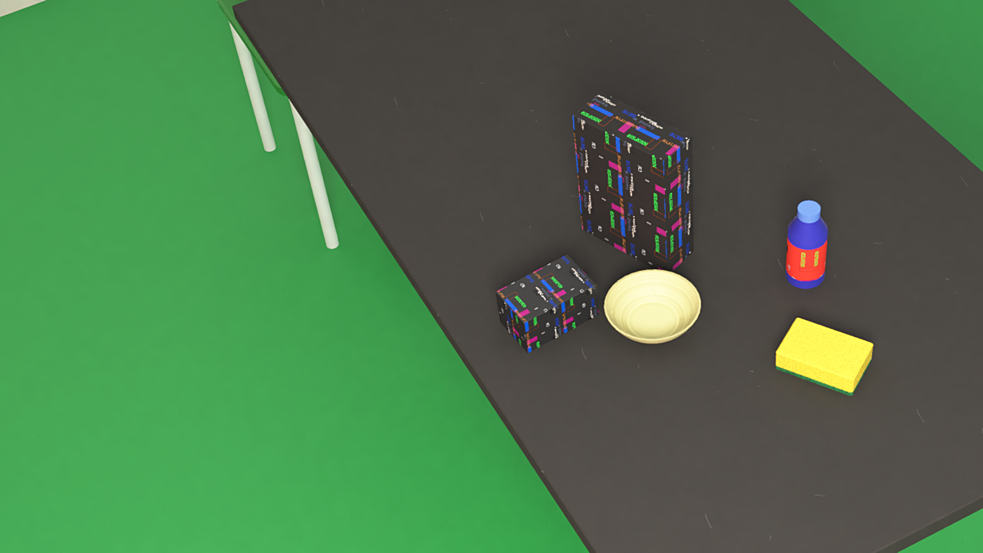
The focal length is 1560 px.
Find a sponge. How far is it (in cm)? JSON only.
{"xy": [823, 356], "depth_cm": 202.4}
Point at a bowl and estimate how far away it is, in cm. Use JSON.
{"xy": [652, 306], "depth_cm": 215.7}
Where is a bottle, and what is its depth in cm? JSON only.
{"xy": [807, 247], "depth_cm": 209.7}
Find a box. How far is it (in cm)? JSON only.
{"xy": [635, 182], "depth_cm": 211.3}
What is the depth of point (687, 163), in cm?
209.3
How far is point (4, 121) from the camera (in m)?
3.85
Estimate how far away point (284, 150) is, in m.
3.66
